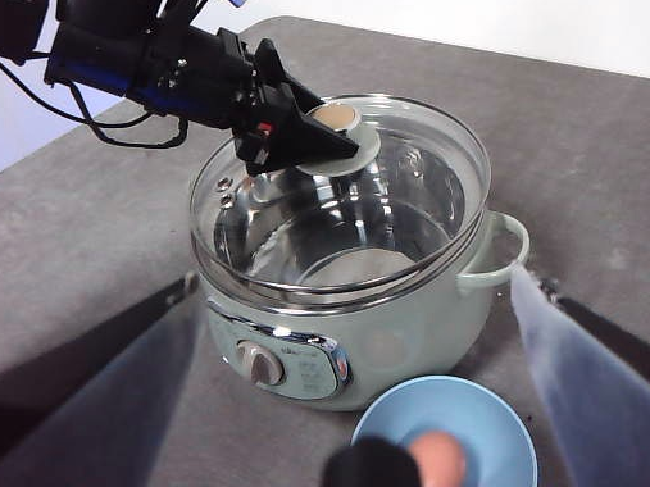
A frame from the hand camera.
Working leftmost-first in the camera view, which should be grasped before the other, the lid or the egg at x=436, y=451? the lid
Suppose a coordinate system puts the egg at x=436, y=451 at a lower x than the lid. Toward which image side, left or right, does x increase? left
